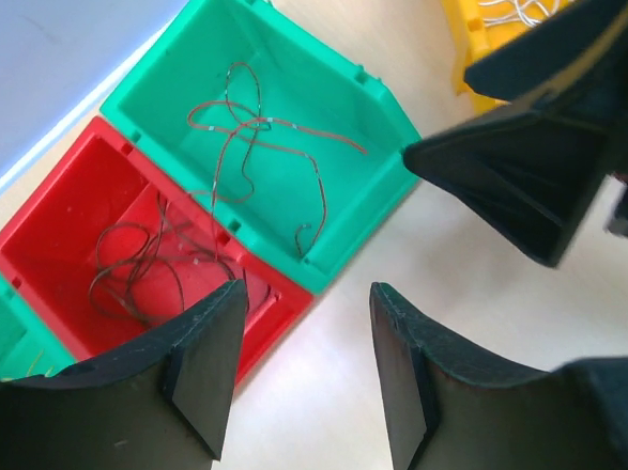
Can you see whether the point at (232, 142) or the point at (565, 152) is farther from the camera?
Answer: point at (232, 142)
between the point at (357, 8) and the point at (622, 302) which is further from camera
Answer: point at (357, 8)
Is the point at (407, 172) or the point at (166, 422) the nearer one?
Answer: point at (166, 422)
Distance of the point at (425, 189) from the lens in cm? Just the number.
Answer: 30.3
